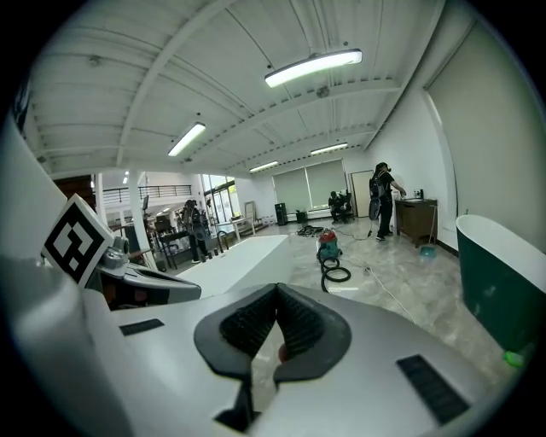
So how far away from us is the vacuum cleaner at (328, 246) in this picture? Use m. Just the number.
2.08
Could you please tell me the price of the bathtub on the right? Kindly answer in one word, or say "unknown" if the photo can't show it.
Unknown
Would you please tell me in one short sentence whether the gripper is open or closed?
The gripper's fingers appear to be closed or nearly closed, with their tips close together.
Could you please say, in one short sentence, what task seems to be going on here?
The exact task isn't clear, but a gripper is being held up in a large room where people are standing around.
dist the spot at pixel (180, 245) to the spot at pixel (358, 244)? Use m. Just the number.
4.74
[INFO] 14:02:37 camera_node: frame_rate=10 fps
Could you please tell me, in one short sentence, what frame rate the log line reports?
The log line reports a frame rate of 10 fps.
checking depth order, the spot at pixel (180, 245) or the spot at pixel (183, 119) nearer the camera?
spot at pixel (183, 119)
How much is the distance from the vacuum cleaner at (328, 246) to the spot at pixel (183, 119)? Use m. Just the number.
3.56
